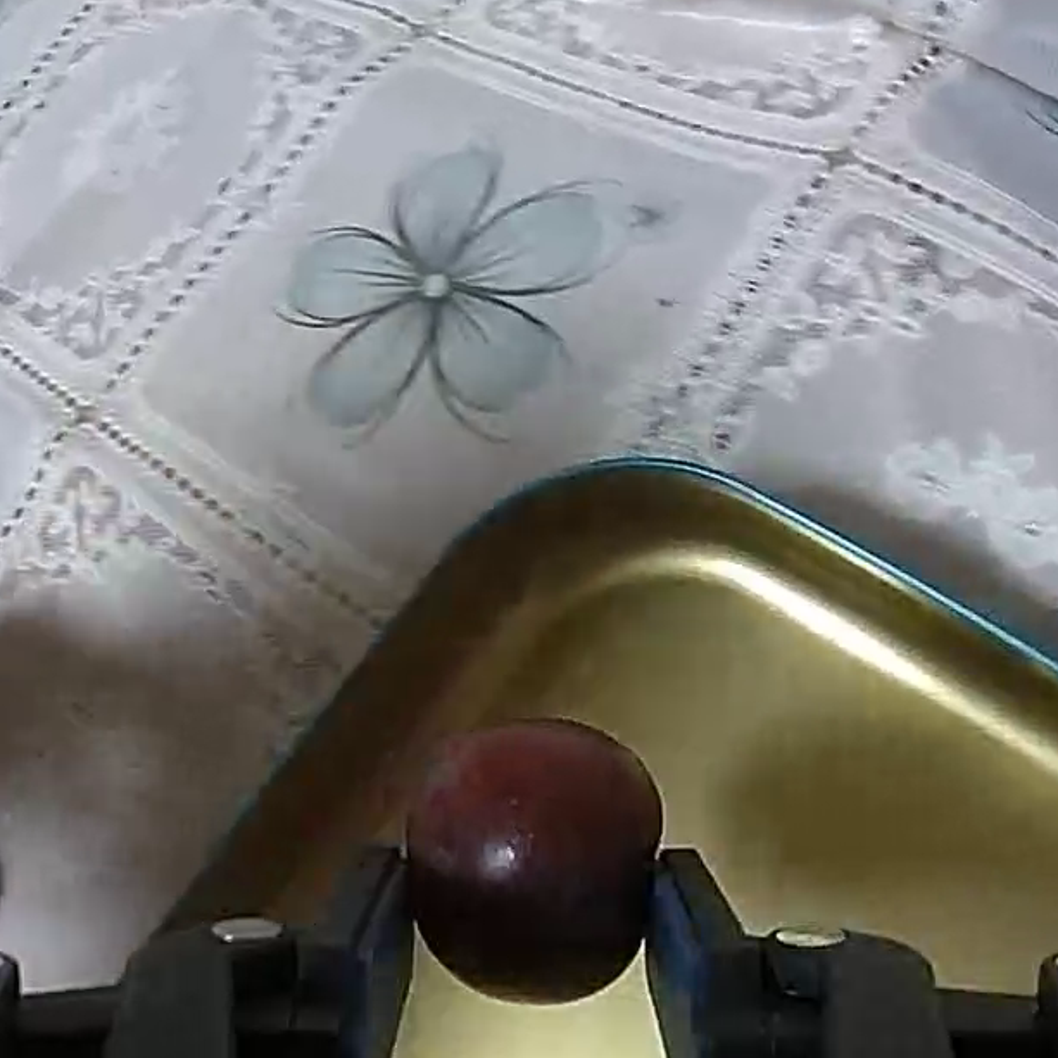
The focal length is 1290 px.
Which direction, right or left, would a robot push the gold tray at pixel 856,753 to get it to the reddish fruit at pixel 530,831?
left
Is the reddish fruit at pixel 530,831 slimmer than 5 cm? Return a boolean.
true
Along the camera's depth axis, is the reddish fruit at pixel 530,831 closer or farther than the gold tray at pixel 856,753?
closer
